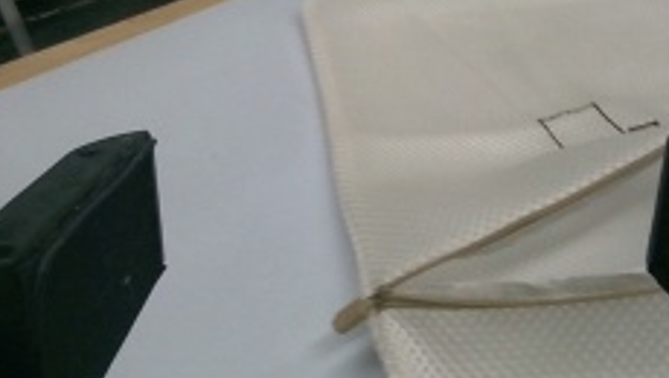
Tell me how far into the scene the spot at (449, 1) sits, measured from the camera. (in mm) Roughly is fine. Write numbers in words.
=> Four hundred sixty-one millimetres
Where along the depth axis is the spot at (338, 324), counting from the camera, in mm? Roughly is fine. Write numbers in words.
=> Two hundred sixty-seven millimetres
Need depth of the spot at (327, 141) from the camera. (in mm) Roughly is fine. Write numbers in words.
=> Three hundred sixty-seven millimetres
